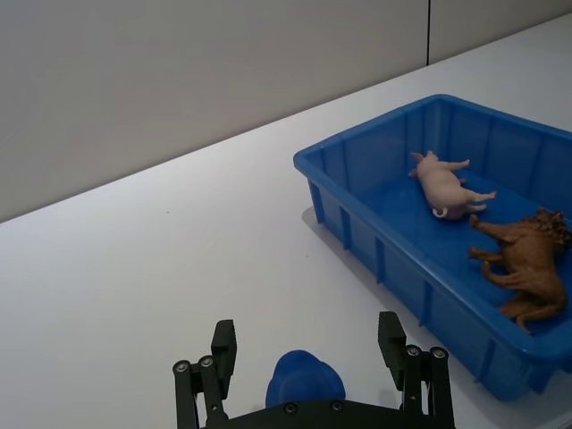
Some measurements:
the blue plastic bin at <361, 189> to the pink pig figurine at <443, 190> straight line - 8.6 centimeters.
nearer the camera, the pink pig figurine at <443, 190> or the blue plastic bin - The pink pig figurine.
